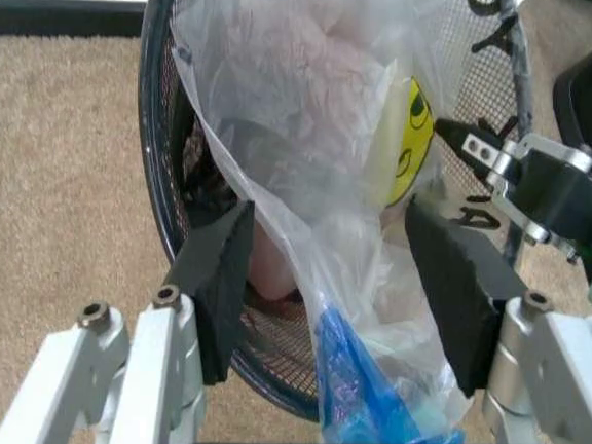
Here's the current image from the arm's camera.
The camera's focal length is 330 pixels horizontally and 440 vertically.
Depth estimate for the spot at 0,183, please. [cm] 42.1
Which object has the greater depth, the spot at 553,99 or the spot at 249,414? spot at 553,99
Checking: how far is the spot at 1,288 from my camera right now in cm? 39.7
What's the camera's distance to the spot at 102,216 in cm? 44.4
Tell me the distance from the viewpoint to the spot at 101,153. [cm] 46.1
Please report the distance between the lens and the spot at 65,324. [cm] 40.6
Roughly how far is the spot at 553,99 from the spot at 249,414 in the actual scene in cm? 80.4
